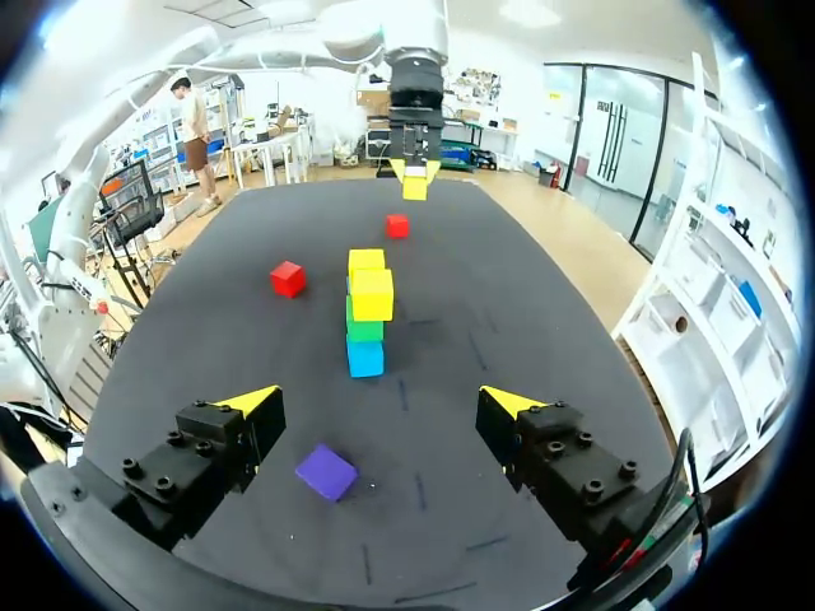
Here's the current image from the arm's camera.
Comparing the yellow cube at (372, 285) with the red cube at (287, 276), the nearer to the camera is the yellow cube.
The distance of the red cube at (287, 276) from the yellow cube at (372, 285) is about 15.2 cm.
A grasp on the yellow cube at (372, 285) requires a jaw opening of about 3.1 cm.
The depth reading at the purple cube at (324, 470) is 14.8 cm.
